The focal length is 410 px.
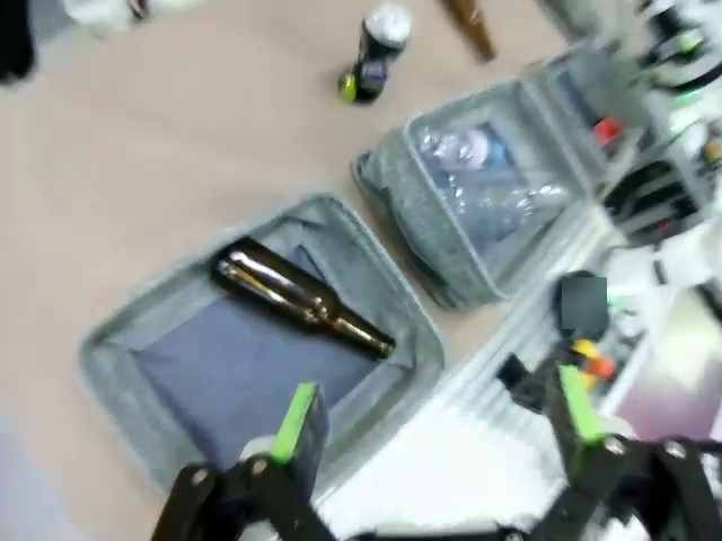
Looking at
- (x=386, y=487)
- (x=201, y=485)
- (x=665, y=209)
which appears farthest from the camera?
(x=665, y=209)

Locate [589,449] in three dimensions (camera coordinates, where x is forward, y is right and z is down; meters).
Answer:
(0.085, 0.057, 0.043)

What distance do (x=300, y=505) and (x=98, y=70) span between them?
0.519m

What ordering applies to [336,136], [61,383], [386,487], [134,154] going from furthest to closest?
[386,487] → [336,136] → [134,154] → [61,383]

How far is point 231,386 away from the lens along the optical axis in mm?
370

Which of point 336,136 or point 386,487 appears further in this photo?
point 386,487

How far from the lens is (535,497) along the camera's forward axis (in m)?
0.634

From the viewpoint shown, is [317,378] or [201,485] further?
[317,378]

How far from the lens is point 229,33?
0.452m

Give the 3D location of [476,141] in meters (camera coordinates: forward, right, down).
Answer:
(0.484, 0.145, -0.170)

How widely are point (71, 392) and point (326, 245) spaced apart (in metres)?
0.304

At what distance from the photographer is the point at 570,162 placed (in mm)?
529

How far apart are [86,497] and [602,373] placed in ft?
2.578

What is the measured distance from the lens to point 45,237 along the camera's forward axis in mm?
327

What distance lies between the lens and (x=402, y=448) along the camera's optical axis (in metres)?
0.567

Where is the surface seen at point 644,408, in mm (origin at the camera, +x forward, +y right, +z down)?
(708, 618, 288)

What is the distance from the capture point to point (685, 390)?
30.50 inches

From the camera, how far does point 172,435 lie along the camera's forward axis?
32.4cm

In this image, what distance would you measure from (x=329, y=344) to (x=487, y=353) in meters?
0.355

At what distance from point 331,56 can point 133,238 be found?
0.347 m

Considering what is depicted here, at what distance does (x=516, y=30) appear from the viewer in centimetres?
69.1

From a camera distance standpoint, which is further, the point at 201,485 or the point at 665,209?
the point at 665,209

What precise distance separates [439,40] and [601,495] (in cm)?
68.5
